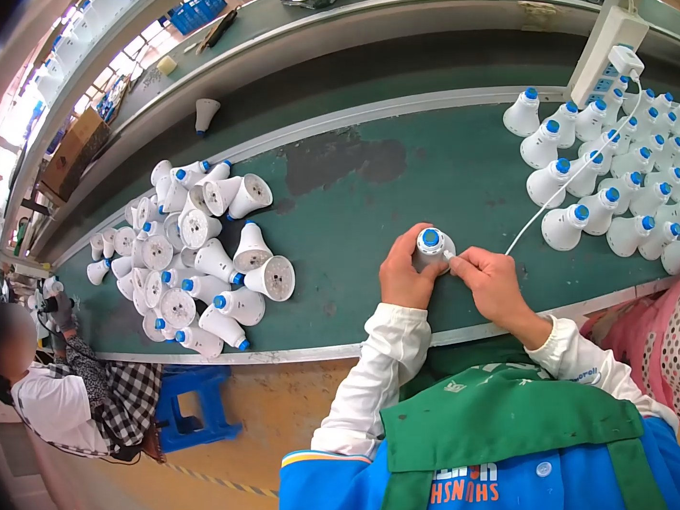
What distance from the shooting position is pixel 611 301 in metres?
0.290

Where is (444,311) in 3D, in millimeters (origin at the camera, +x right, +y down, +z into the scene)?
(141, 78, 378)

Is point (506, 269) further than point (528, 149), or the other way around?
point (528, 149)

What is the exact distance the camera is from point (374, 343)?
334mm

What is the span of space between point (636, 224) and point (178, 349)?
0.798 metres

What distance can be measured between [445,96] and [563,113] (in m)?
0.212

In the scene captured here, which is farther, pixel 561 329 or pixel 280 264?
pixel 280 264

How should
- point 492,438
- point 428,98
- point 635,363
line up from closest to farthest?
point 492,438
point 635,363
point 428,98

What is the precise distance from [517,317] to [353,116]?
42.8cm

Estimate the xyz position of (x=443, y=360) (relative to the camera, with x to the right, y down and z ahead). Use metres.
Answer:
(0.156, 0.163, 0.414)

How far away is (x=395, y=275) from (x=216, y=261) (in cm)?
30.7

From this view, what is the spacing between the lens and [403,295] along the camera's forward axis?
332 mm

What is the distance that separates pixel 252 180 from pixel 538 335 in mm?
497

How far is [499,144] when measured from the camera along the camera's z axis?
405 mm

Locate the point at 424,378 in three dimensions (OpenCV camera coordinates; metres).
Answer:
(0.120, 0.185, 0.398)

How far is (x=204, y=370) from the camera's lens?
113.9cm

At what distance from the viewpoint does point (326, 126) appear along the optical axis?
0.513m

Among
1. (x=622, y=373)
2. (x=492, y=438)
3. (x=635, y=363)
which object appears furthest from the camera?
(x=635, y=363)

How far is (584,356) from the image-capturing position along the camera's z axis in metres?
0.239

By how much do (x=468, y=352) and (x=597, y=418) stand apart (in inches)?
10.51

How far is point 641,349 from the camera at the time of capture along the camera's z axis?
0.815ft

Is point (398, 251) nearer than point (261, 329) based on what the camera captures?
Yes

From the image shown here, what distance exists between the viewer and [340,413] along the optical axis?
12.95 inches
